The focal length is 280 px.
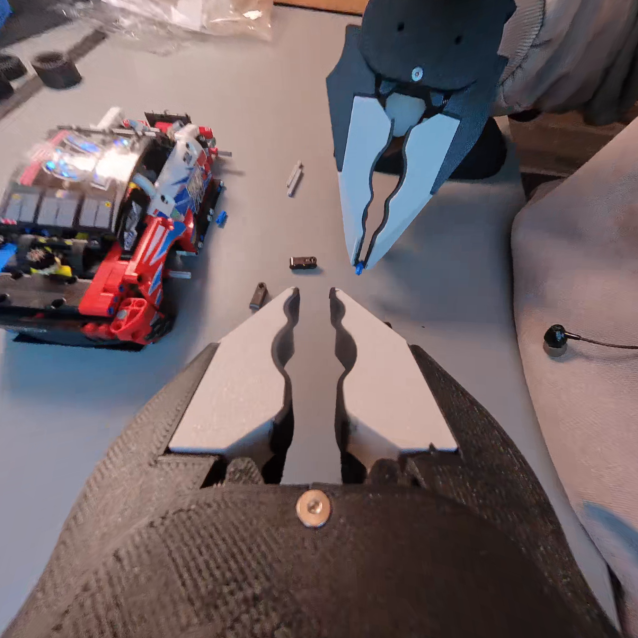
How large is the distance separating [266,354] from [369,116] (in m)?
0.159

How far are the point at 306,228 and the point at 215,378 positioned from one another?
0.207 metres

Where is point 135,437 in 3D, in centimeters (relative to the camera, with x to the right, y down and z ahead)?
(-4.3, 2.8, 6.5)

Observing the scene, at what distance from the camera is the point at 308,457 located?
0.571 ft

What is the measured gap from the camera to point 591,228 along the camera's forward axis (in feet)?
0.618

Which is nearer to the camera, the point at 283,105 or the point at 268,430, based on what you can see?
the point at 268,430

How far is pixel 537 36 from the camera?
200 millimetres

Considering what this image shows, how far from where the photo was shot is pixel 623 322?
0.532 ft

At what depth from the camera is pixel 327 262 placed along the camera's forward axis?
24.4 centimetres

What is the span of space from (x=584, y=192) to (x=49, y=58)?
0.582 m

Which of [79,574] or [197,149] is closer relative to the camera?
[79,574]

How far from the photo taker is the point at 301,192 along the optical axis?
28.2 cm

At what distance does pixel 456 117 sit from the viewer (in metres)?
0.161

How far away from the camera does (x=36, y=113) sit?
31.5 centimetres

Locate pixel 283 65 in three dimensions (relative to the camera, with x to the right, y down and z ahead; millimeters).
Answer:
(-52, -364, 398)

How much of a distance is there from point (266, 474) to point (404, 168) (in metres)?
0.205

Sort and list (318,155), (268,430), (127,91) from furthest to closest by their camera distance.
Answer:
(127,91), (318,155), (268,430)

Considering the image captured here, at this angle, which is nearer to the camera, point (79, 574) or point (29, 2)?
point (79, 574)

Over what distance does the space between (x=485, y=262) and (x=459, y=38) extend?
163 mm

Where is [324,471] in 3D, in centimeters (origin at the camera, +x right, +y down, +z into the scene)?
(0.2, 9.3, 17.1)

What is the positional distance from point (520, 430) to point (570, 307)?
88mm

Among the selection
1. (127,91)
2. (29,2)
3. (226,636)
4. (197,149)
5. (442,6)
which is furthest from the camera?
(29,2)

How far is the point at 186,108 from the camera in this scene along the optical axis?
338mm
